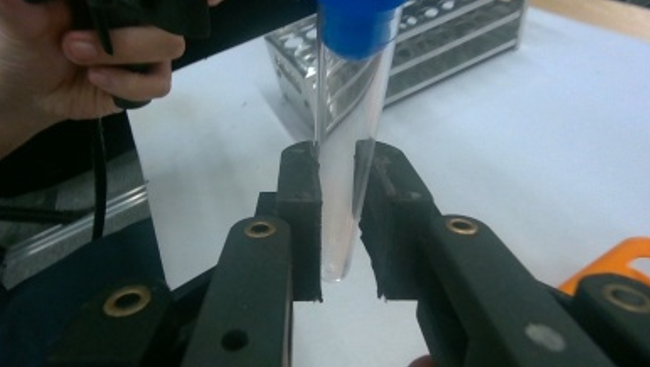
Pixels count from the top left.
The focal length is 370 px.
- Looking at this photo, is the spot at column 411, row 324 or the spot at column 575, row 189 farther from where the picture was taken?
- the spot at column 575, row 189
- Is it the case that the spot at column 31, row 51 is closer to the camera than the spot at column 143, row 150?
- yes
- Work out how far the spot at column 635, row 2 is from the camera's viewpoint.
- 140.9 cm
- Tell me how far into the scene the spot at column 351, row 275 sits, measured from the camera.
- 25.4 cm
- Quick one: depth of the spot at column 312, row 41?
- 33.9 cm
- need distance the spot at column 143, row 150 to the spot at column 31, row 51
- 19.9 cm
